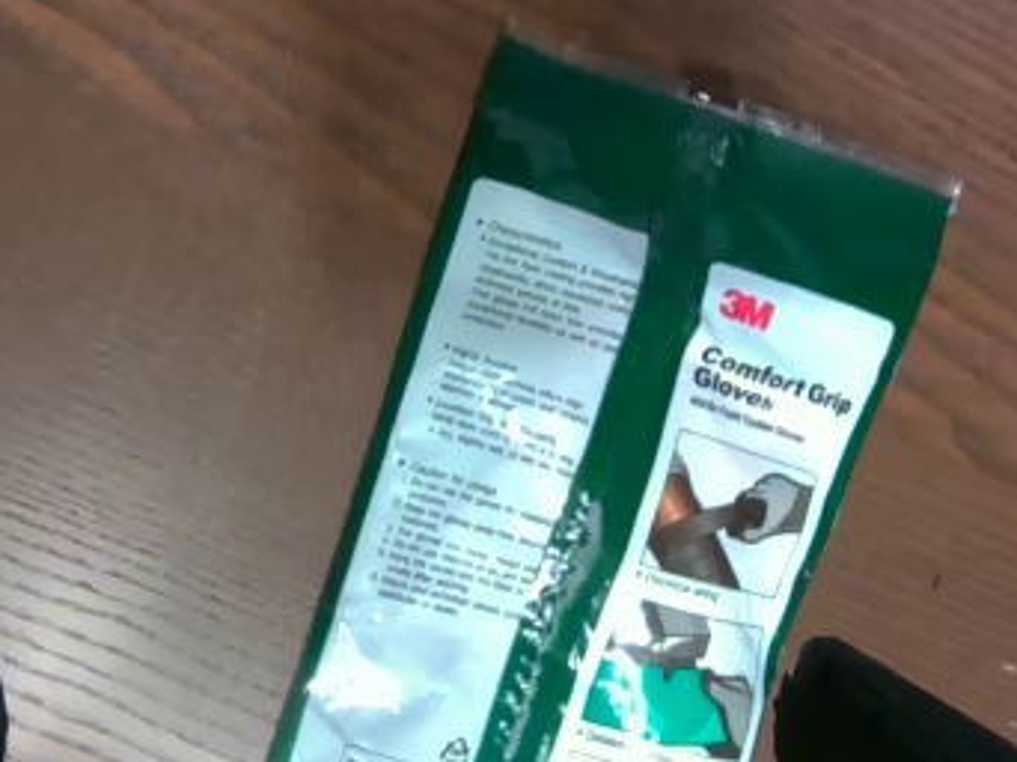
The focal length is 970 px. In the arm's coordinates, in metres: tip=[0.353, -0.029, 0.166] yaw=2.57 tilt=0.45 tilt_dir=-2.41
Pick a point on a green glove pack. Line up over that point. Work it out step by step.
Green glove pack: pixel (679, 269)
Where the gripper would land: (297, 457)
Gap right in the picture ≈ 0.102 m
Gap up in the picture ≈ 0.054 m
Picture right, in the arm's axes = (cos(yaw), sin(yaw)) = (cos(2.57), sin(2.57)) = (-0.841, 0.541)
Picture up, in the arm's axes = (-sin(yaw), cos(yaw)) = (-0.541, -0.841)
Move = gap right * picture right + gap up * picture up = 0.102 * (-0.841, 0.541) + 0.054 * (-0.541, -0.841) = (-0.115, 0.010) m
New position = tip + move = (0.353, -0.029) + (-0.115, 0.010) = (0.238, -0.019) m
Length of the move = sqrt((-0.115)^2 + 0.010^2) = 0.115 m
Already lined up (within 0.02 m)? 0.115 >= 0.02, so no
